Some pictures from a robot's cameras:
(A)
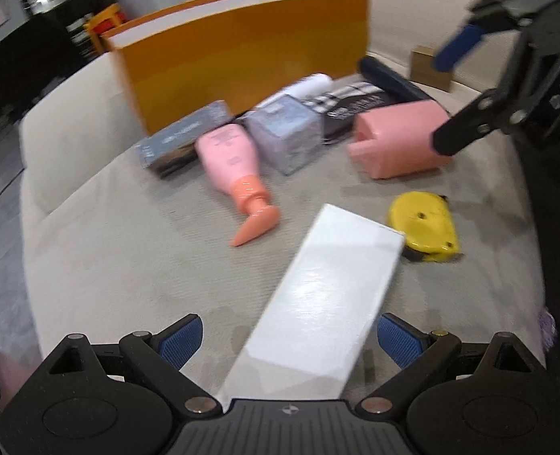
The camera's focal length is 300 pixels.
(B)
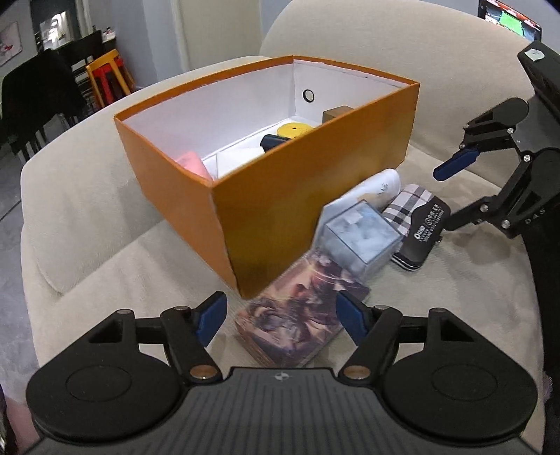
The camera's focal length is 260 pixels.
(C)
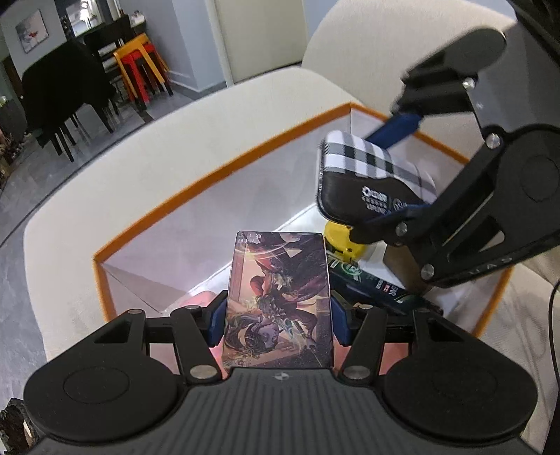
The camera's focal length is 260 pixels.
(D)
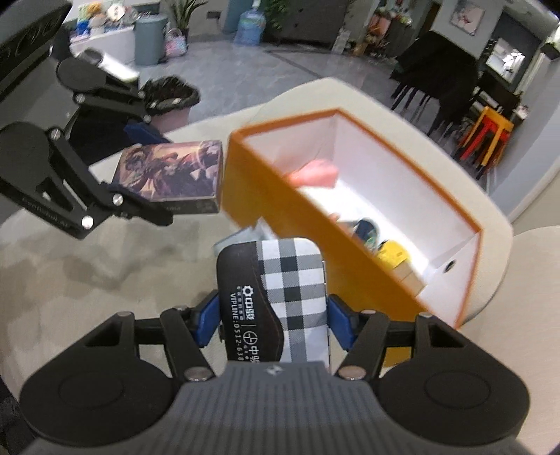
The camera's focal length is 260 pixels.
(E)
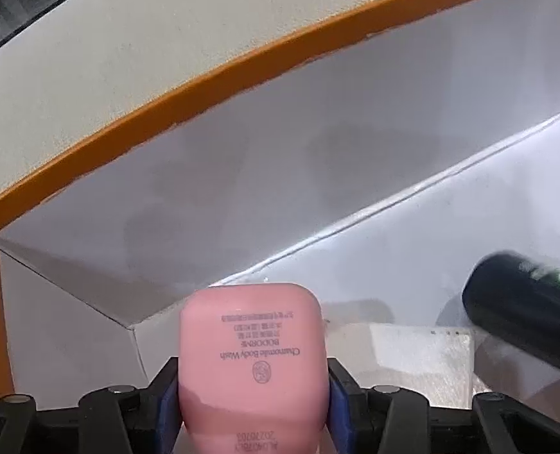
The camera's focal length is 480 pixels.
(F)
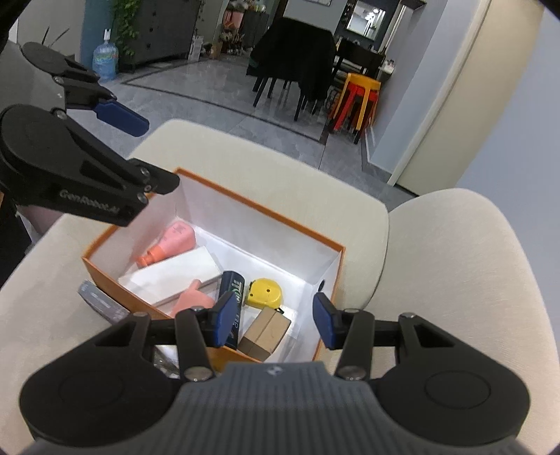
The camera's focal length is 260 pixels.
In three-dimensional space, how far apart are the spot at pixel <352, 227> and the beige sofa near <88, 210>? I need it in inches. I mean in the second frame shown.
~12.6 inches

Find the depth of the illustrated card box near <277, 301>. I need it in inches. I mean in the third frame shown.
~5.1 inches

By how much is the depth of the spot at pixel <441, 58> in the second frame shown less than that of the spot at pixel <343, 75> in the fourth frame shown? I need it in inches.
75.2 inches

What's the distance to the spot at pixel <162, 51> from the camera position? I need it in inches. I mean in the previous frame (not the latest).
~10.4 inches

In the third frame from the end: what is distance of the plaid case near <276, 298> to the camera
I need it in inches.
~4.6 inches

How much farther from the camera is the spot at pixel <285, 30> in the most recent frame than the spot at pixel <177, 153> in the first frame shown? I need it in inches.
51.0 inches

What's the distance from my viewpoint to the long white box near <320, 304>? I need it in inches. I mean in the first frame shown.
~6.4 inches

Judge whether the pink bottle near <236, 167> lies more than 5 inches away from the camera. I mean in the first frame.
yes

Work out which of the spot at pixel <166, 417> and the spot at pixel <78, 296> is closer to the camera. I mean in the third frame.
the spot at pixel <166, 417>

